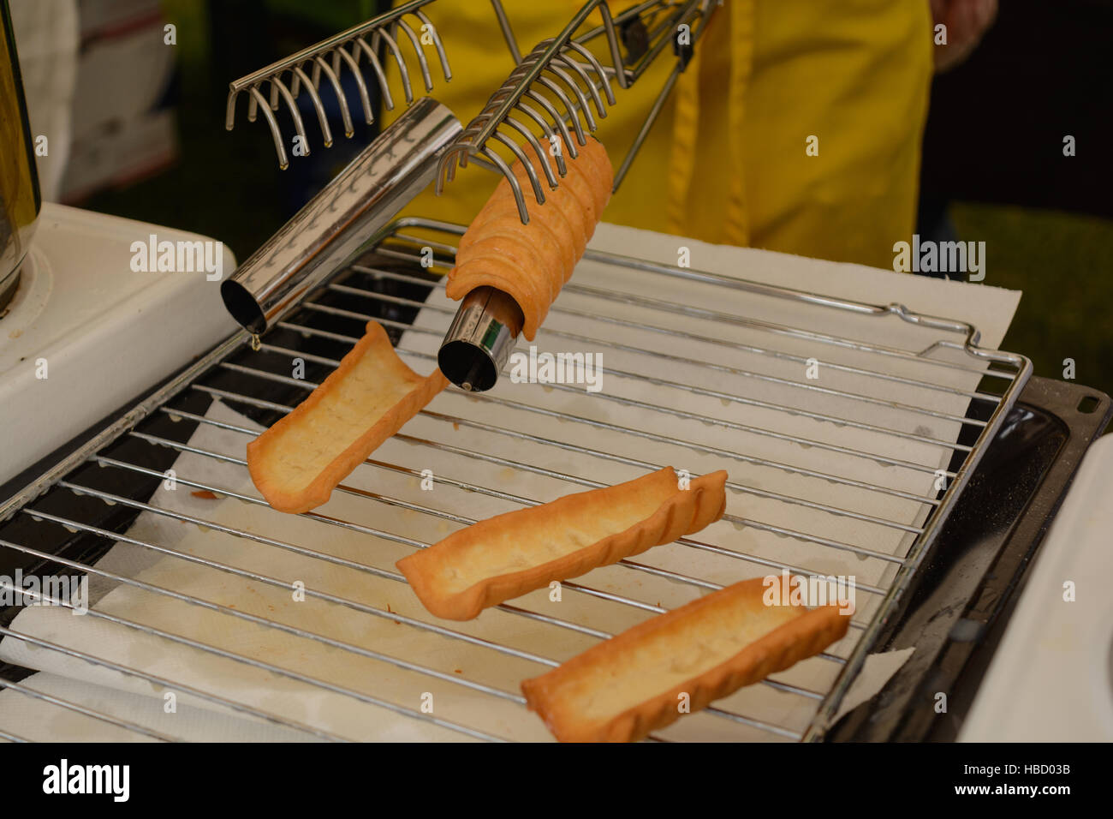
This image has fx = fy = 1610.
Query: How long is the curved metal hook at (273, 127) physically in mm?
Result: 36
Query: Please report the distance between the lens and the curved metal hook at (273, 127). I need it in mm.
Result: 650
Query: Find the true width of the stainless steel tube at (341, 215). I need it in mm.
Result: 28
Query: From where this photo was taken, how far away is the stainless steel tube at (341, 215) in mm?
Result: 669
